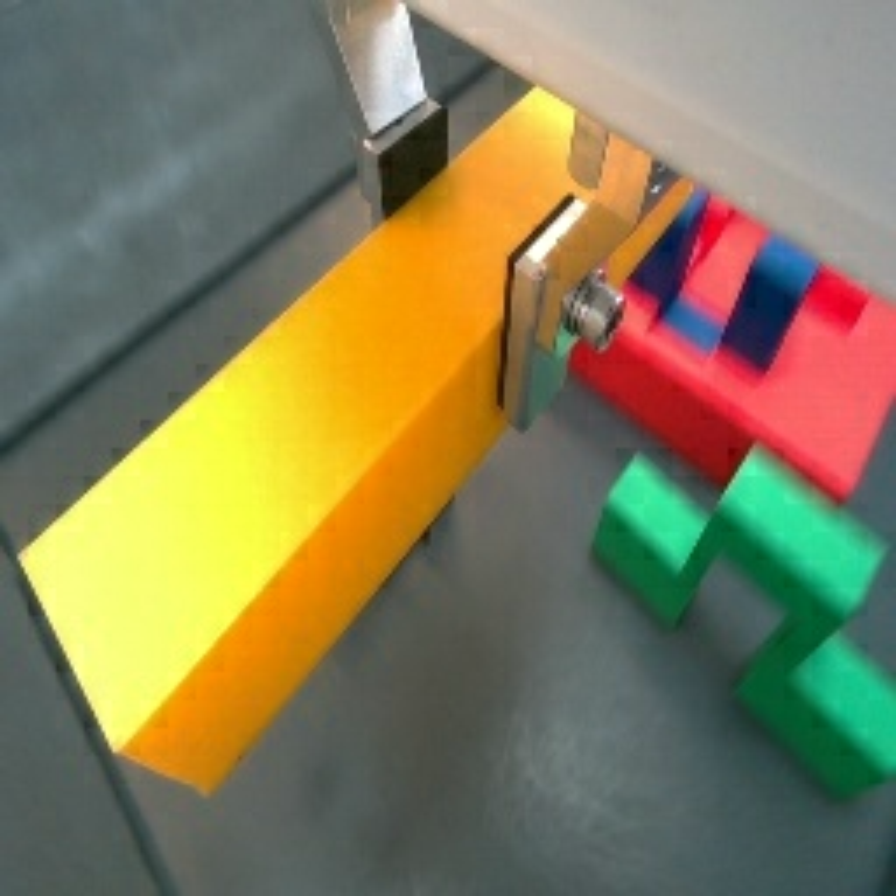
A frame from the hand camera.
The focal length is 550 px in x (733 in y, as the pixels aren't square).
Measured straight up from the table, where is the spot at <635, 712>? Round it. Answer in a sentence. Its height is 0 centimetres.
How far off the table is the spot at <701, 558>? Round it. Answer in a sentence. It's 6 centimetres up.
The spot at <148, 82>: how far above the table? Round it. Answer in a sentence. It's 10 centimetres up.
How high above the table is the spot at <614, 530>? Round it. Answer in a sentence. Its height is 3 centimetres.
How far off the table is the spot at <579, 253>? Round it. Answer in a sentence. Its height is 24 centimetres.
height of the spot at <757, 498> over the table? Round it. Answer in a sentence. Its height is 10 centimetres.
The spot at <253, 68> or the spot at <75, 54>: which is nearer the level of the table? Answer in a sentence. The spot at <253, 68> is lower.
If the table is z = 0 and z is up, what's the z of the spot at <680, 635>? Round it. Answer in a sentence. It's 0 centimetres up.
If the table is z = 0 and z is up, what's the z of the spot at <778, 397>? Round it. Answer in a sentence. Its height is 6 centimetres.
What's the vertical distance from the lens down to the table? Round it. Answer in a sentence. It's 32 centimetres up.
